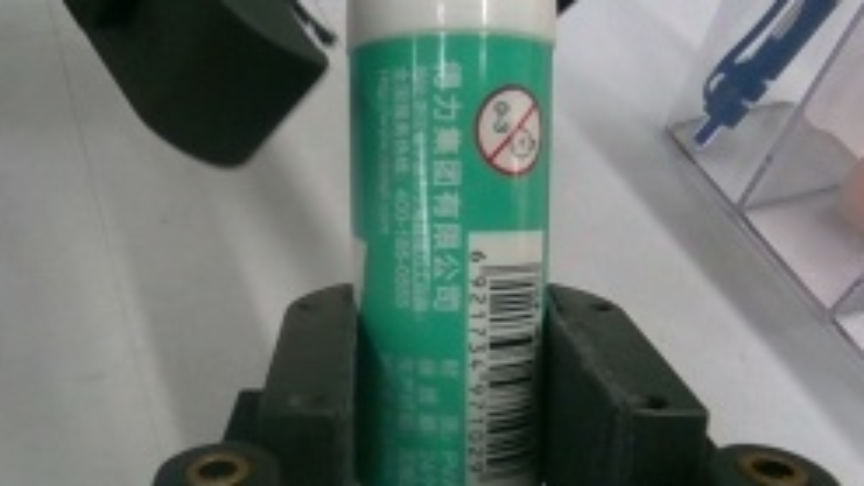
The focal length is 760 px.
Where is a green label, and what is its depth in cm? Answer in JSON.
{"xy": [449, 89], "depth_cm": 8.1}
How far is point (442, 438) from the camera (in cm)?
8.8
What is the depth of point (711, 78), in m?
0.23
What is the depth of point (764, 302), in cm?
21.4
